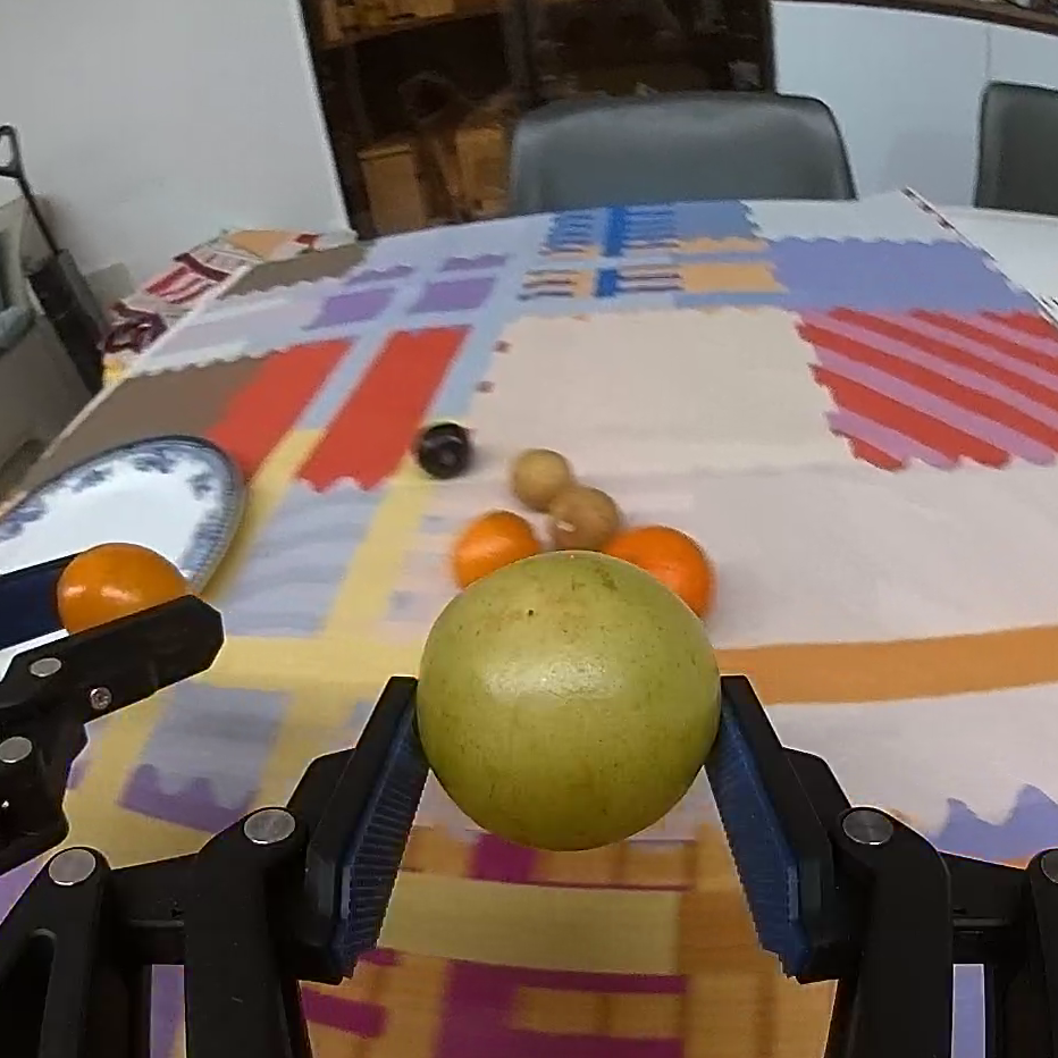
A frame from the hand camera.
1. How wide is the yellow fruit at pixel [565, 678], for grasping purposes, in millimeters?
Somewhere near 44 mm.
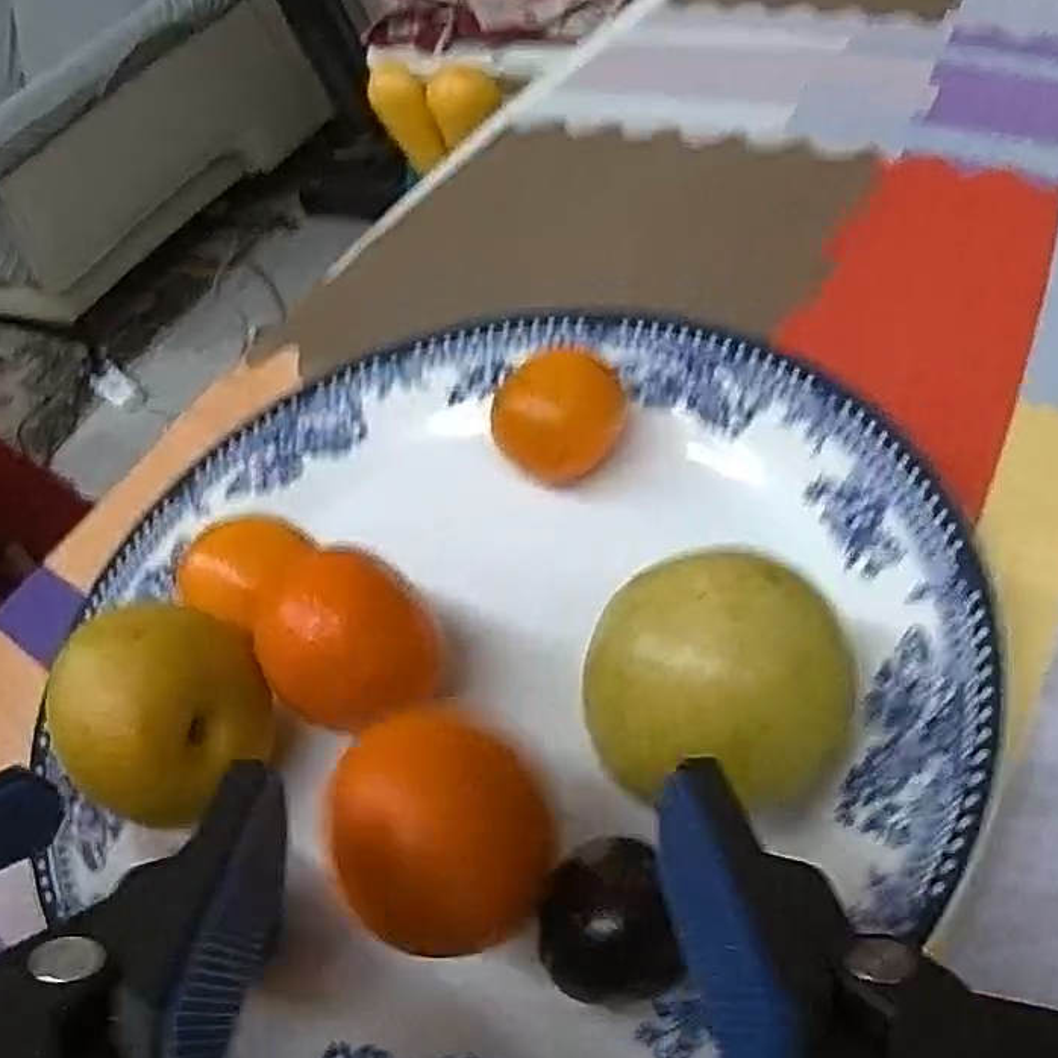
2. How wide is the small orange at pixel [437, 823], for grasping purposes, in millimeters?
Somewhere near 38 mm.
